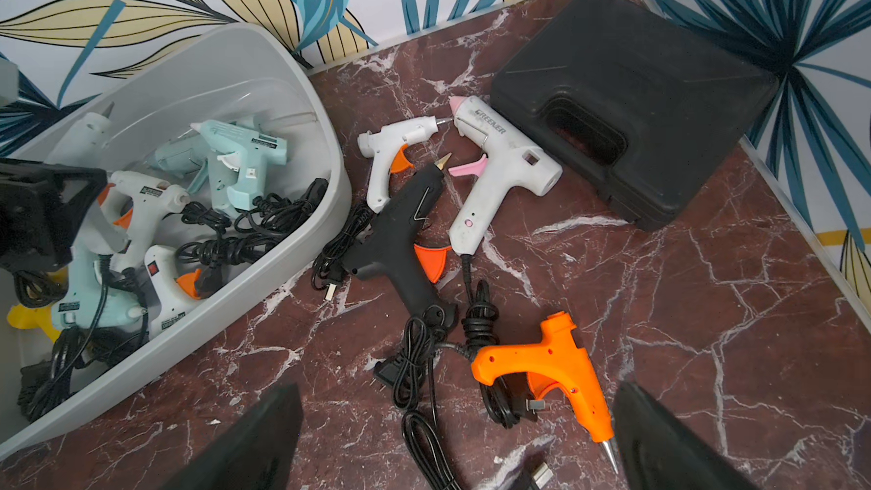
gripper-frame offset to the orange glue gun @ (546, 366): right by 3 inches, down by 6 inches and forward by 6 inches
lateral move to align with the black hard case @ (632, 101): right by 7 inches
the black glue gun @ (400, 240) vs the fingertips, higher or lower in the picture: higher
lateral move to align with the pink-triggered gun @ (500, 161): right by 2 inches
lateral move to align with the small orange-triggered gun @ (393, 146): left by 3 inches
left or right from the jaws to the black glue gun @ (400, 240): left
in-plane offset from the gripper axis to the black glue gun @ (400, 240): left by 2 inches and down by 4 inches
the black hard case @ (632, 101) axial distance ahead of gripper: 11 inches
